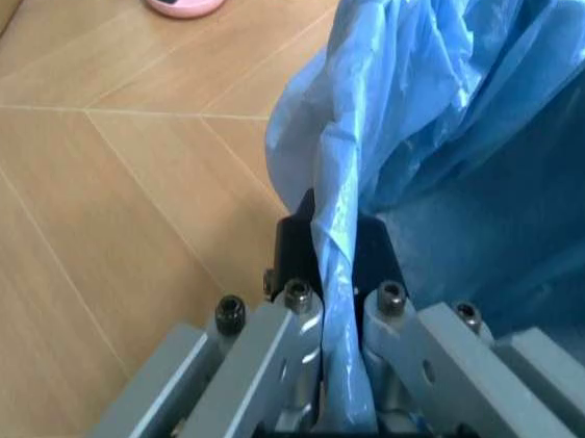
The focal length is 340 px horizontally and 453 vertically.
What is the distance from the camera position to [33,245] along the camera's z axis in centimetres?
48.8

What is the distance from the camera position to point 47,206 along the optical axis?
1.687ft

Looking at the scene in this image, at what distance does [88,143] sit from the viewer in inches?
22.44

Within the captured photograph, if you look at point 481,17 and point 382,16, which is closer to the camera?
point 382,16

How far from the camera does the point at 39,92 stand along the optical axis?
1.984 ft

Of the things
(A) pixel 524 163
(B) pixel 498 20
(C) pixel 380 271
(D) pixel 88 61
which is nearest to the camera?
(C) pixel 380 271

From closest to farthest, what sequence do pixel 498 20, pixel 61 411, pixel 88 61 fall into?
pixel 498 20
pixel 61 411
pixel 88 61

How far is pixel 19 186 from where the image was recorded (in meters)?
0.524

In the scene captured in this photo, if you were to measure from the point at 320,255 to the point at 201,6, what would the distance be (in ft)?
2.433

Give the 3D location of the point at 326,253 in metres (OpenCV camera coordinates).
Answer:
(0.010, 0.007, 0.098)

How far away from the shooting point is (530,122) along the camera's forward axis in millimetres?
186

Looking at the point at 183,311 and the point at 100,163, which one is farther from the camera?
the point at 100,163

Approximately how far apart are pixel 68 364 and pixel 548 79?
20.58 inches

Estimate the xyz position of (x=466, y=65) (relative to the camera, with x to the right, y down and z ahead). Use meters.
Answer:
(0.084, -0.056, 0.159)

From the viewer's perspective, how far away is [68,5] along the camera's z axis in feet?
2.322

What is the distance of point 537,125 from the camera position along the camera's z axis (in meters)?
0.186

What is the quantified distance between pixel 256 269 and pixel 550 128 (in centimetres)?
38.9

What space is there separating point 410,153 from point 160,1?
72.1 centimetres

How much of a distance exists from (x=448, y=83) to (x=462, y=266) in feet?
0.379

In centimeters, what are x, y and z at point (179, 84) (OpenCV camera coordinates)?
(-21.7, -19.4, 64.7)

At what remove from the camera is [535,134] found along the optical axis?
18.8cm

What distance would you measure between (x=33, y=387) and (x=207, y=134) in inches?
14.37

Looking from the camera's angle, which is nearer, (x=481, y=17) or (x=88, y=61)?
(x=481, y=17)
